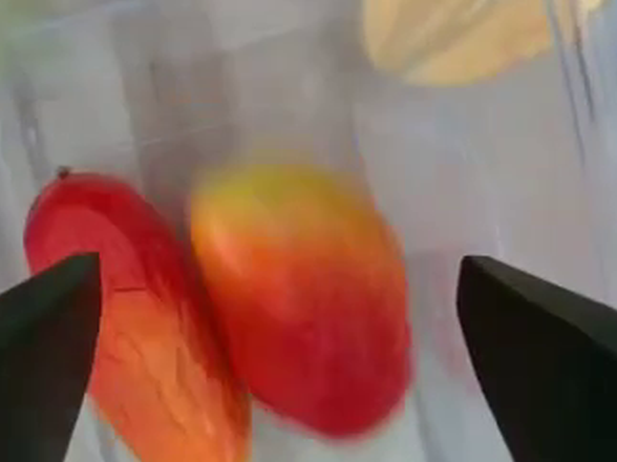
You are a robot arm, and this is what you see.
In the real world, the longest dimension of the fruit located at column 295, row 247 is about 9 centimeters.
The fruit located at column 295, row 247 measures 6 centimeters across.
